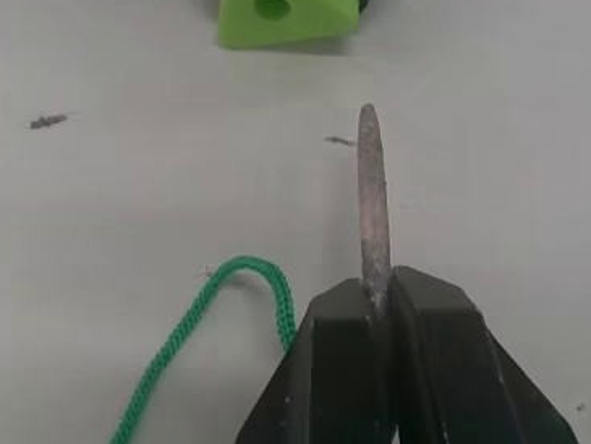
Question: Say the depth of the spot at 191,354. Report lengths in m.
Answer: 0.115m

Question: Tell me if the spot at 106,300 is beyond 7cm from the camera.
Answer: yes

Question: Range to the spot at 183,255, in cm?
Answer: 12.3cm

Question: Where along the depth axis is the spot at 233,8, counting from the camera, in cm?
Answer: 14.0cm

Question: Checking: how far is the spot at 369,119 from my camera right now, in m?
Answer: 0.135m

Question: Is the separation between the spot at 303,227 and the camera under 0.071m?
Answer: no

